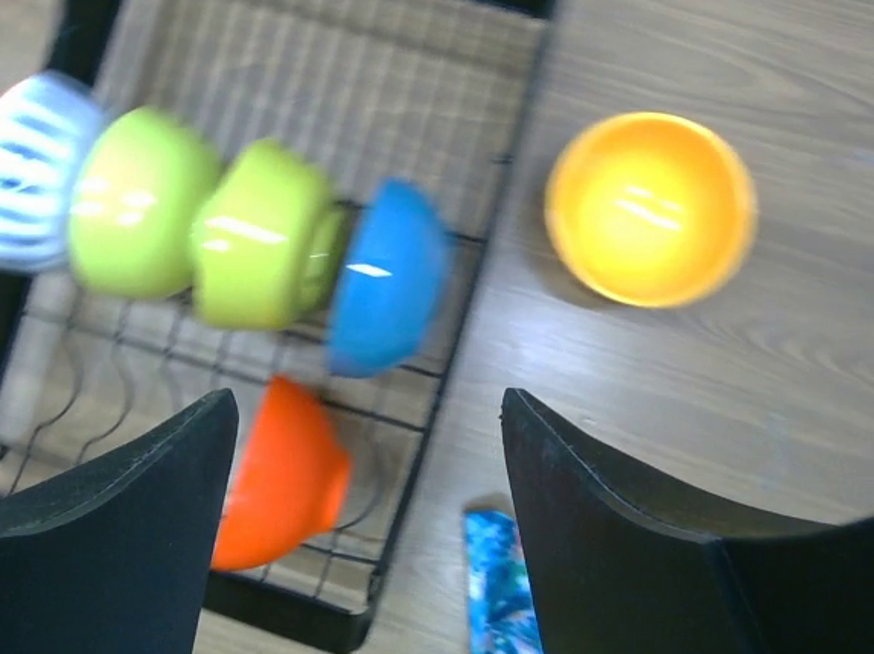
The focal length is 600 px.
Are my finger tips less than 30 cm off from the blue bowl at <398, 257>? Write 1 for yes and 0 for no. 1
In this wrist-cam shot, is the orange-yellow bowl at <649, 192> right of the fingers? Write 1 for yes and 0 for no. 1
Operator check: the floral cloth at <506, 648> left or right of TCP? right
Is the dish rack at <384, 67> less than 13 cm from the gripper's fingertips? Write 1 for yes and 0 for no. 0
Lateral offset, tool tip to the orange bowl at <287, 498>? No need to be exact. 5 cm left
